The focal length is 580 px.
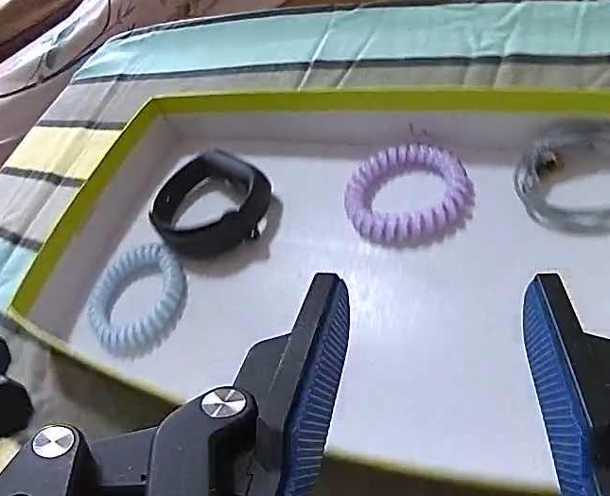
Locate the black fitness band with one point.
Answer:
[213, 206]

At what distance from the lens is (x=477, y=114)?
236mm

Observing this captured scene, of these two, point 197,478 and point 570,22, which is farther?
point 570,22

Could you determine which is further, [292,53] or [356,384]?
[292,53]

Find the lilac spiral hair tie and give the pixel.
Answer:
[408,193]

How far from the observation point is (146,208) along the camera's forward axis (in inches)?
12.48

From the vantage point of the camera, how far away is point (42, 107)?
0.643m

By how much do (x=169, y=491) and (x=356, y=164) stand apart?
22.0 centimetres

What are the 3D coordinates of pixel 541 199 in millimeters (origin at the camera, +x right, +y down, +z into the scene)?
(94, -18, 218)

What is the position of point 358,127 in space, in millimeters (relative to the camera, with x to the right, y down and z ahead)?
(25, -57, 273)

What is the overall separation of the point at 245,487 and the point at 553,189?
0.626 feet

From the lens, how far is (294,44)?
14.10 inches

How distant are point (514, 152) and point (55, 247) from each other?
0.231 m

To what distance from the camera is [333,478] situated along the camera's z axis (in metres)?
0.193

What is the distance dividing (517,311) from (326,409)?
0.405 ft

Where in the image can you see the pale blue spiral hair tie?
(138, 298)

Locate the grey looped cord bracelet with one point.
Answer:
(586,178)

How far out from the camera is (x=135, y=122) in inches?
12.55

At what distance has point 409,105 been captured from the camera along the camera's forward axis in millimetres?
249

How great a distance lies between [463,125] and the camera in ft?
0.798
